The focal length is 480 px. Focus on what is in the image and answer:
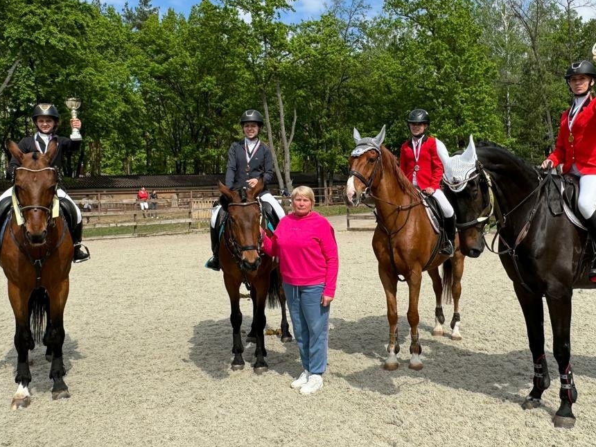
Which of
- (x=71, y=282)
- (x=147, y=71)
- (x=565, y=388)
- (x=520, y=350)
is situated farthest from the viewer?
(x=147, y=71)

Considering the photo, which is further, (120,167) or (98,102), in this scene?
(120,167)

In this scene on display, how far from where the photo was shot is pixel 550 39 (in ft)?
106

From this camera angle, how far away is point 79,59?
103ft

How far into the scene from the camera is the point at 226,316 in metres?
8.61

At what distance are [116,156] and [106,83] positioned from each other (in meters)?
13.7

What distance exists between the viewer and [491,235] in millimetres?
14669

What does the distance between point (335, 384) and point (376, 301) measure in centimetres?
386

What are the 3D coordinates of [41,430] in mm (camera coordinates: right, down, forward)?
(-2330, 1884, 4775)

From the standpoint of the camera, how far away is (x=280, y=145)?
4087 centimetres

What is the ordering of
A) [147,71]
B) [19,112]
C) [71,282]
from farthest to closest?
[147,71] > [19,112] > [71,282]

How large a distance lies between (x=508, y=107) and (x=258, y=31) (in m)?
19.0

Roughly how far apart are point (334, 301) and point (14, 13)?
97.1 ft

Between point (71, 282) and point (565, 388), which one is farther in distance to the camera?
point (71, 282)

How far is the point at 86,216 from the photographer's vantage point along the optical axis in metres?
22.7

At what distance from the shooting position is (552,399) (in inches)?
187

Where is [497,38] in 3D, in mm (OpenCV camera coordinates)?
(15881, -14694, 36126)

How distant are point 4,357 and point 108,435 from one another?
3.27 meters

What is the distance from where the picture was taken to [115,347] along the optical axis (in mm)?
7216

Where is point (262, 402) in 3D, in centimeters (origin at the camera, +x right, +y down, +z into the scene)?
(-35, 181, 509)

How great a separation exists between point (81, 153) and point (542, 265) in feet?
139

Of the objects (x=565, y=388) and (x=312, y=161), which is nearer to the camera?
(x=565, y=388)

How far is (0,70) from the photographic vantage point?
2914 centimetres
